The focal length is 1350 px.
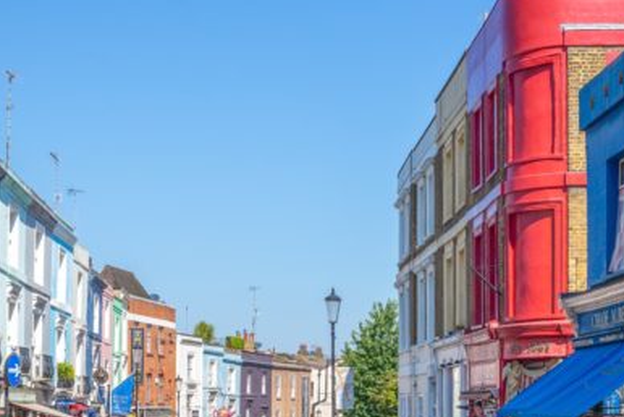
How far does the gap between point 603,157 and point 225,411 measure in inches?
952

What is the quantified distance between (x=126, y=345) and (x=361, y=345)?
1255 cm

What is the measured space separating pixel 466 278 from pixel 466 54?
5672mm

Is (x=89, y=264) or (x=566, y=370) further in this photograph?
(x=89, y=264)

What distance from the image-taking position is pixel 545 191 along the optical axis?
2764cm

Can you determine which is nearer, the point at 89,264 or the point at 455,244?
the point at 455,244

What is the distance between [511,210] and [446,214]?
9.83 m

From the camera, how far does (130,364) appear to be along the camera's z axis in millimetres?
70004

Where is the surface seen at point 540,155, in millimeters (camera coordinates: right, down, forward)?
(4617, -1050, 27736)

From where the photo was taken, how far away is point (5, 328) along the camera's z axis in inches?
1543

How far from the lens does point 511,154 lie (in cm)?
2843

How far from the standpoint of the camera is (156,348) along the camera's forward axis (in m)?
77.1

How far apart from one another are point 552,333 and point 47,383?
20.7 metres

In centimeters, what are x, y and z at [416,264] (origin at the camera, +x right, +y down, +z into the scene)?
(343, 185, 4472)

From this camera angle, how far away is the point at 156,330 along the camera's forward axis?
77.5 meters

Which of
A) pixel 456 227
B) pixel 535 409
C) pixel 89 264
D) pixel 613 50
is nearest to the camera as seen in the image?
pixel 535 409

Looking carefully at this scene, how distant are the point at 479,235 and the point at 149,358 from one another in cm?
4627

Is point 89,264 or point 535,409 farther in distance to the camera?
point 89,264

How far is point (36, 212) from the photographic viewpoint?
1744 inches

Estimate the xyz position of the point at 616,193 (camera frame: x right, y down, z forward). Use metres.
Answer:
(4.69, -0.23, 21.17)

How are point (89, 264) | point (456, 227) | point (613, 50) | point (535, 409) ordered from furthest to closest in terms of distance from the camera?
1. point (89, 264)
2. point (456, 227)
3. point (613, 50)
4. point (535, 409)

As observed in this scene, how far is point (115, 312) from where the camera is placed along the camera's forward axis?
67212 mm

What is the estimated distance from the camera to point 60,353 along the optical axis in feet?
160
